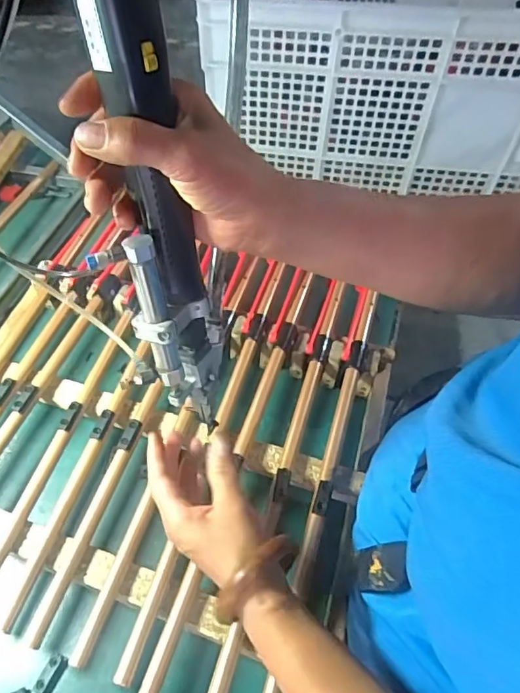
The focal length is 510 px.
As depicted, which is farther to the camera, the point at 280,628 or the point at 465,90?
the point at 465,90

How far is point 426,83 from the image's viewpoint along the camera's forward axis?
0.818m

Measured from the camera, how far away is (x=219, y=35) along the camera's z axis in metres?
0.805

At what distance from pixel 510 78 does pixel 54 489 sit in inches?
33.83

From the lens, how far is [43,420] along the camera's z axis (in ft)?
2.030

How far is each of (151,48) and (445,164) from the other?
78.5cm

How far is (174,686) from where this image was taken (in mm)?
464

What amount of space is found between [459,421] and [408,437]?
91mm

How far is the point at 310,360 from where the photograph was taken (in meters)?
0.627

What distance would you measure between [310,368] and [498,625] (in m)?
0.386

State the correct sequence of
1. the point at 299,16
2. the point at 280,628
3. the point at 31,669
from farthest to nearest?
the point at 299,16
the point at 31,669
the point at 280,628

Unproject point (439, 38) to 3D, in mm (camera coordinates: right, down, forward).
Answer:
(250, -436, 766)

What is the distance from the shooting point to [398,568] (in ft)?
1.152

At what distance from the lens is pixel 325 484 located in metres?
0.517

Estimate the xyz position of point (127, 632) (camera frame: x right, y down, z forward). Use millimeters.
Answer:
(-134, 284, 492)

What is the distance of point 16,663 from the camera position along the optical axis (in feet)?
1.542

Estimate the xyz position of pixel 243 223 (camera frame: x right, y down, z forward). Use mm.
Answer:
(-12, -72, 306)

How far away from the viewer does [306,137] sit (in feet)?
3.041

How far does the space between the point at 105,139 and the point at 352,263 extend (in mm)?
172

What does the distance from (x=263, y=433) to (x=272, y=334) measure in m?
0.123

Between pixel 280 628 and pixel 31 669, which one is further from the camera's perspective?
pixel 31 669

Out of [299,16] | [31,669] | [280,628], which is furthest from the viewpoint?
[299,16]
